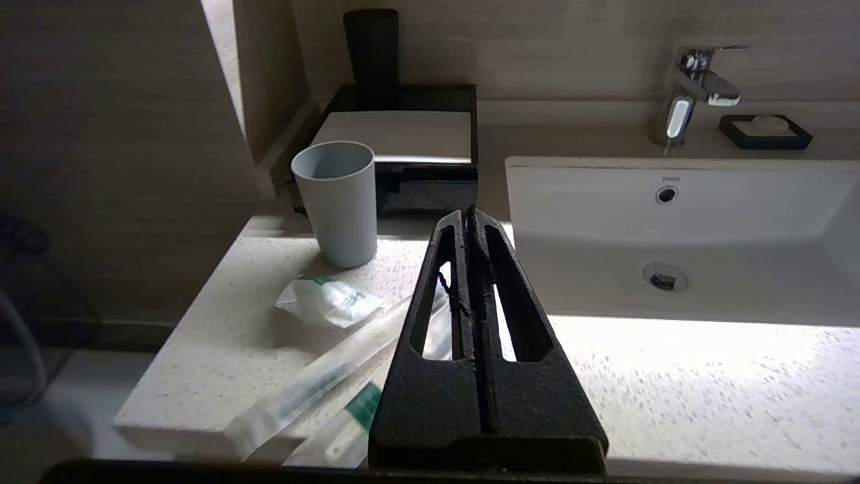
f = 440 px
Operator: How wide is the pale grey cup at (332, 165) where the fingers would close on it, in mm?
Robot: around 65 mm
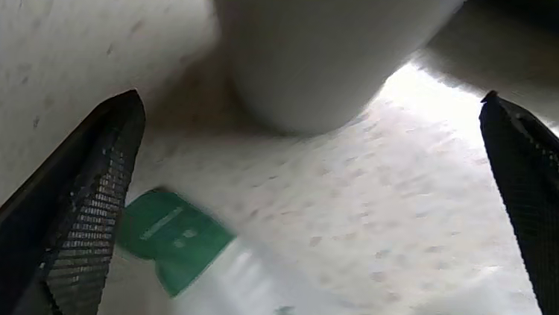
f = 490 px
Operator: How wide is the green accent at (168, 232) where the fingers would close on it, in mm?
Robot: around 28 mm
